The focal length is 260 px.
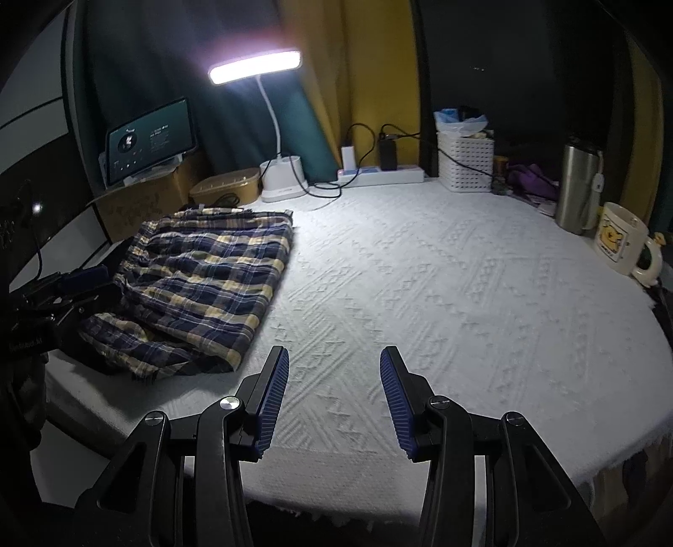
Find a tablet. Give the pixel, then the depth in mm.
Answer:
(147, 139), 416 mm

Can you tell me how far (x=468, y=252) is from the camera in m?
0.300

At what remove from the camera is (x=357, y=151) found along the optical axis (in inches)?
20.84

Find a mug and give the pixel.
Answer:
(618, 240)

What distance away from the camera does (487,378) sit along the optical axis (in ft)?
0.569

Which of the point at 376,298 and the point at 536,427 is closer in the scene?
the point at 536,427

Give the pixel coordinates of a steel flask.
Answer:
(578, 189)

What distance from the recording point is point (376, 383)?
191 millimetres

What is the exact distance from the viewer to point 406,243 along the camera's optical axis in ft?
1.091

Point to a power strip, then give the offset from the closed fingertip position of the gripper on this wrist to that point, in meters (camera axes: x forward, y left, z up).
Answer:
(379,175), offset (0.381, -0.093, 0.277)

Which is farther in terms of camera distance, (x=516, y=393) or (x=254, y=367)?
(x=254, y=367)

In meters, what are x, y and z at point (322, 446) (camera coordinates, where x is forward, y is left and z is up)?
(0.157, 0.009, -0.111)

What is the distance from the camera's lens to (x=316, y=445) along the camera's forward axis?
159 millimetres

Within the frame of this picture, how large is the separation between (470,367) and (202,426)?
0.196 metres

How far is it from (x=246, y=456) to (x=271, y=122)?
0.581 meters

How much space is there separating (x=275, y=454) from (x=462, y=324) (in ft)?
0.635

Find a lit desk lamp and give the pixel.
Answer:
[257,67]

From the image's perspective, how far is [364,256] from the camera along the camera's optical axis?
32.3cm

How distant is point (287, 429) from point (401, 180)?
0.513m

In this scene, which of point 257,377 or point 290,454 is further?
point 290,454

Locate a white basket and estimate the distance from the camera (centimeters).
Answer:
(465, 162), 40.8 centimeters

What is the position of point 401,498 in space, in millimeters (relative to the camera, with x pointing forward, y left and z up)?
(120, -42, -134)

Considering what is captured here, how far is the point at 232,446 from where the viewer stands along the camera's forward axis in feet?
0.204
